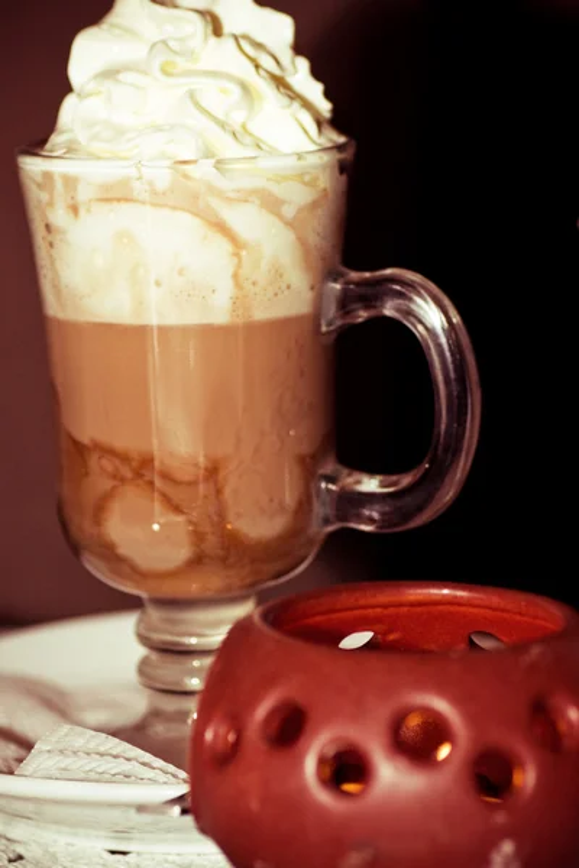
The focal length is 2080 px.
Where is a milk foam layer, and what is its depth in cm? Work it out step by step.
Pixel: (183, 239)
Edge pixels: (35, 242), (339, 239)
Size in the image = sqrt((339 - 35)**2 + (242 - 239)**2) = 304 px
Real size ~ 7.0 cm
Depth = focal length * real size / size in the image = 2080 * 7.0 / 304 = 47.9 cm
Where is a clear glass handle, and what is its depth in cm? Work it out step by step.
Pixel: (448, 404)
Edge pixels: (404, 528), (407, 271)
Size in the image = sqrt((407 - 404)**2 + (528 - 271)**2) = 257 px
Real size ~ 6.1 cm
Depth = focal length * real size / size in the image = 2080 * 6.1 / 257 = 49.4 cm
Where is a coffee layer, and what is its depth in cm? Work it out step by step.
Pixel: (190, 449)
Edge pixels: (144, 593), (233, 324)
Size in the image = sqrt((233 - 144)**2 + (593 - 324)**2) = 283 px
Real size ~ 6.7 cm
Depth = focal length * real size / size in the image = 2080 * 6.7 / 283 = 49.2 cm
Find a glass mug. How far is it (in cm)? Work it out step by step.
Pixel: (219, 381)
Edge pixels: (188, 164), (201, 684)
Size in the image = sqrt((201 - 188)**2 + (684 - 164)**2) = 520 px
Real size ~ 12.2 cm
Depth = focal length * real size / size in the image = 2080 * 12.2 / 520 = 48.8 cm
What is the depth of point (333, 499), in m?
0.51
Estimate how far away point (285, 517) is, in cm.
49.6
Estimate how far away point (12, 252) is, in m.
0.58
